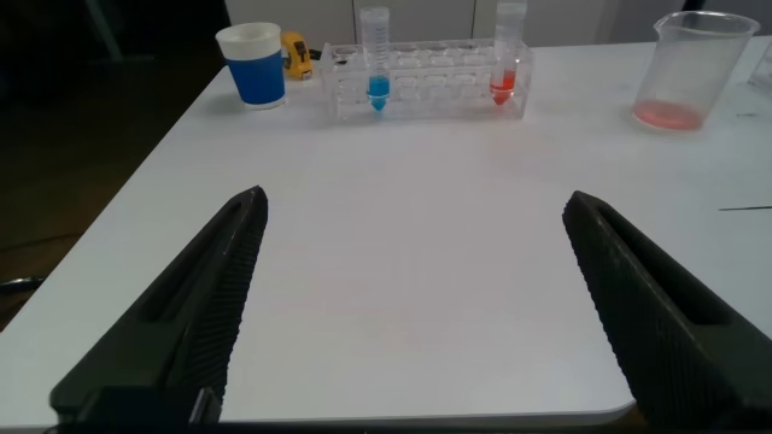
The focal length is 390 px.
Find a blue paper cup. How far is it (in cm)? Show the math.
Pixel: (250, 41)
Edges: (247, 23), (253, 107)
Size in pixels = √((253 - 247)² + (107 - 23)²) = 84 px
Real size ≈ 10.6 cm
Depth = focal length · real size / size in pixels = 390 · 10.6 / 84 = 49.2 cm
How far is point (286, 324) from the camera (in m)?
0.264
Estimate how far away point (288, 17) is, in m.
1.188
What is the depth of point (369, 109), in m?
0.484
